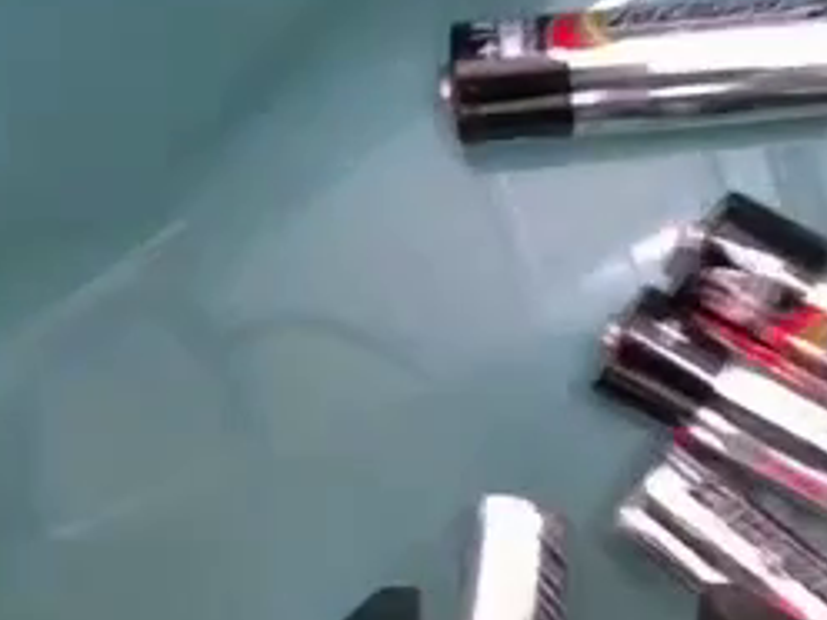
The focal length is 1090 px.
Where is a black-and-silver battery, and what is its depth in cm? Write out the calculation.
Pixel: (638, 65)
Edges: (662, 5), (671, 125)
Size in pixels = sqrt((671 - 662)^2 + (125 - 5)^2) = 120 px
True size: about 1.4 cm
Distance from the camera = focal length * true size / size in pixels = 1090 * 1.4 / 120 = 12.7 cm
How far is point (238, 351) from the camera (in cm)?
14.1
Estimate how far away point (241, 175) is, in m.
0.135
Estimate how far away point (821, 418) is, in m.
0.125
